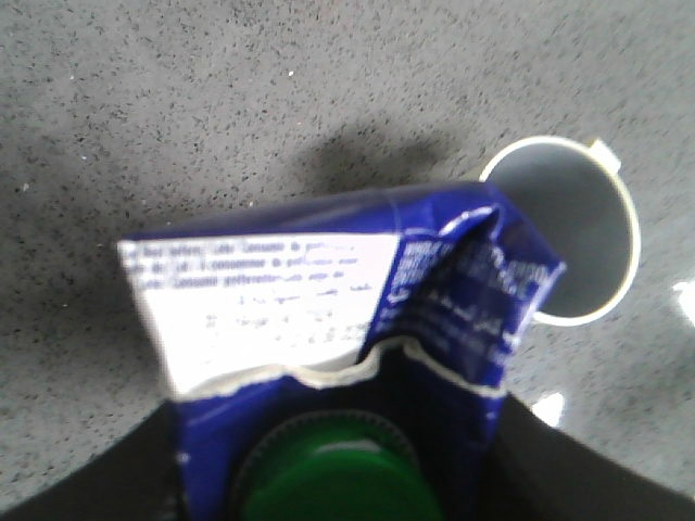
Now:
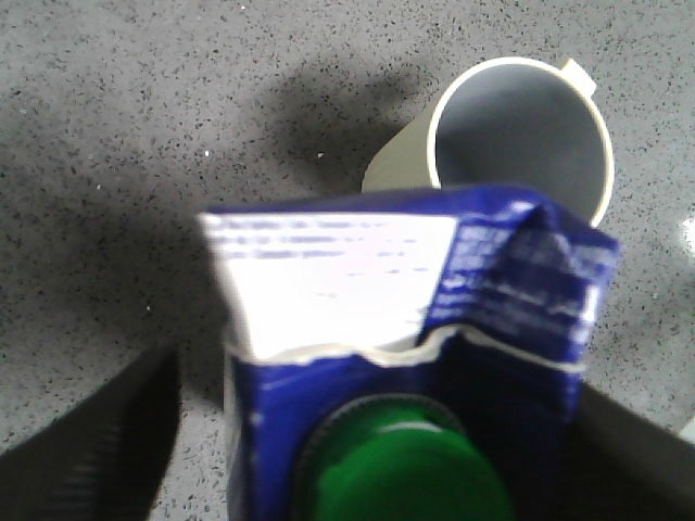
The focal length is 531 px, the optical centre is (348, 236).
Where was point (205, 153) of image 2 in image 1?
[250, 204]
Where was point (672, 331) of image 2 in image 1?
[684, 397]
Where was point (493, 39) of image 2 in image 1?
[516, 113]
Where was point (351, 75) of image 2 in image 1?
[386, 139]
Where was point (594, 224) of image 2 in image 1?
[623, 289]
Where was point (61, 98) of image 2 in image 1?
[120, 146]
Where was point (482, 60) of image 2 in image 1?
[506, 132]
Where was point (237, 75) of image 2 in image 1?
[282, 133]
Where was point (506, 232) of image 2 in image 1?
moved
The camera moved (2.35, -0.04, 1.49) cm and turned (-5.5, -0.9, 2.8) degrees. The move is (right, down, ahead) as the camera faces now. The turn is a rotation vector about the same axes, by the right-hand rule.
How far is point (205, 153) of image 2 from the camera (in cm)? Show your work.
Same point in image 1: (250, 204)
Lens distortion: small
Without the rotation = (250, 204) rotated by (5.5, 0.9, -2.8) degrees = (255, 157)
Shift in x = 255 - 205 = 50 px
Pixels from centre = 255 - 348 = -93 px
Depth = (focal length × move right - pixels from centre × move ahead) / shift = (531 × 2.35 - (-93) × 1.49) / 50 = (1247.85 - (-138.57)) / 50 = 1386.42 / 50 = 27.7 cm
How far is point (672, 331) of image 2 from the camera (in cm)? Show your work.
Same point in image 1: (684, 397)
Lens distortion: small
Without the rotation = (684, 397) rotated by (5.5, 0.9, -2.8) degrees = (694, 328)
Shift in x = 694 - 672 = 22 px
Pixels from centre = 694 - 348 = 346 px
Depth = (focal length × move right - pixels from centre × move ahead) / shift = (531 × 2.35 - 346 × 1.49) / 22 = (1247.85 - 515.54) / 22 = 732.31 / 22 = 33.3 cm
